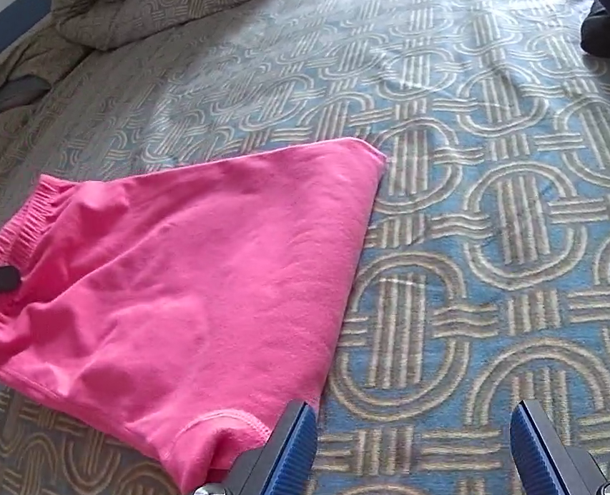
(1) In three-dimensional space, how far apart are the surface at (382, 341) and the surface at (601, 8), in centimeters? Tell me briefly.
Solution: As the crow flies, the surface at (382, 341) to the surface at (601, 8) is 35.5 cm.
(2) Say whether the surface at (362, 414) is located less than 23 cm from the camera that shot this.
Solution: yep
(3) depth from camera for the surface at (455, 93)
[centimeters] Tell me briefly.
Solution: Along the camera's viewing axis, the surface at (455, 93) is 30.5 cm out.
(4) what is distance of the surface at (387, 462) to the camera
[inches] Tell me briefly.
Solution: The range from the camera to the surface at (387, 462) is 6.4 in.
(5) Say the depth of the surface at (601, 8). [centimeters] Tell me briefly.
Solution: The distance between the lens and the surface at (601, 8) is 29.0 cm.
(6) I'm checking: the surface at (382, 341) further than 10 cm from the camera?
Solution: yep
